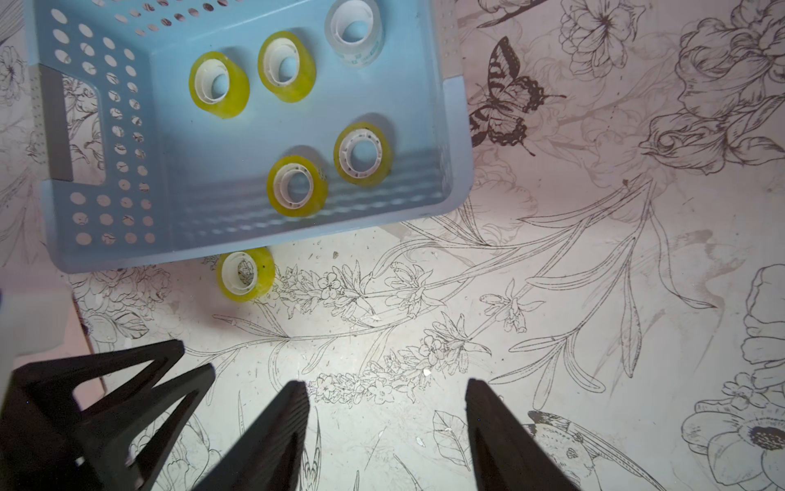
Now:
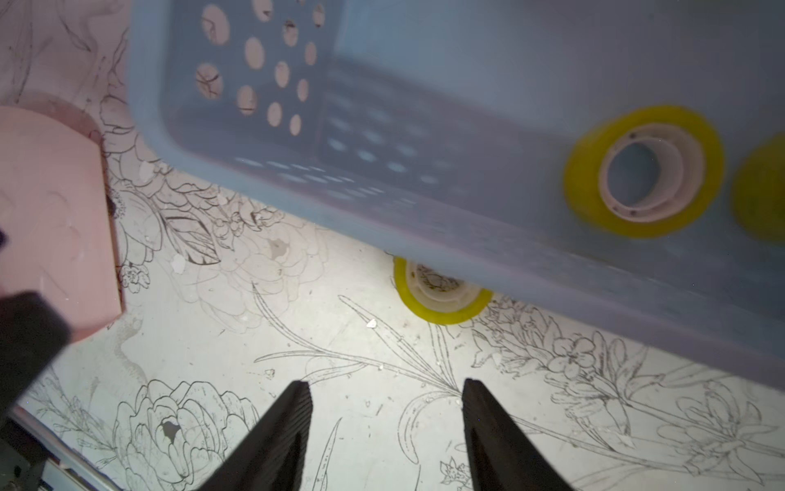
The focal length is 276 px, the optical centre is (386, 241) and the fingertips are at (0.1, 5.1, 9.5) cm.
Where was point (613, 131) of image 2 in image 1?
[271, 176]
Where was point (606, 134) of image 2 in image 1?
[270, 178]
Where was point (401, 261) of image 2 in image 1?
[218, 274]
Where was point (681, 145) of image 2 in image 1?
[298, 167]
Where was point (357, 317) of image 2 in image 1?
[225, 323]
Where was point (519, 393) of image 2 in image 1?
[316, 321]
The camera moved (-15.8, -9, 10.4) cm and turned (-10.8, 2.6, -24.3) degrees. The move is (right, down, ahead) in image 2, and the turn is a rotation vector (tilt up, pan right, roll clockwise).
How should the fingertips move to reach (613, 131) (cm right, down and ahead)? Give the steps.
In image 1: (271, 176)
Lens distortion: small
Corrected for the turn = (271, 176) rotated by (10.8, -2.6, 24.3) degrees = (299, 67)
Shift in x = 299 − 613 = -314 px
Pixels from centre = 299 − 386 = -87 px
Depth = (focal length × move right − pixels from centre × move ahead) / shift = (276 × (-15.8) − (-87) × 10.4) / (-314) = (-4360.8 − (-904.8)) / (-314) = -3456 / (-314) = 11.0 cm
Right of the camera ≈ 9.1 cm
Down from the camera ≈ -4.1 cm
Offset = (right, down, depth) − fingertips = (9.1, -4.1, 11.0) − (0.1, 5.1, 9.5) = (9.0, -9.2, 1.5) cm
Between the fingers? no
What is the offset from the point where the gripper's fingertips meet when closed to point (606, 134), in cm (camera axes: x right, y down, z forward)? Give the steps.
In image 1: (270, 178)
Lens distortion: small
Corrected for the turn = (270, 178) rotated by (10.8, -2.6, 24.3) degrees = (297, 69)
Shift in x = 297 − 606 = -309 px
Pixels from centre = 297 − 386 = -89 px
Depth = (focal length × move right − pixels from centre × move ahead) / shift = (276 × (-15.8) − (-89) × 10.4) / (-309) = (-4360.8 − (-925.6)) / (-309) = -3435.2 / (-309) = 11.1 cm
Right of the camera ≈ 8.9 cm
Down from the camera ≈ -4.1 cm
Offset = (right, down, depth) − fingertips = (8.9, -4.1, 11.1) − (0.1, 5.1, 9.5) = (8.8, -9.2, 1.6) cm
Between the fingers? no
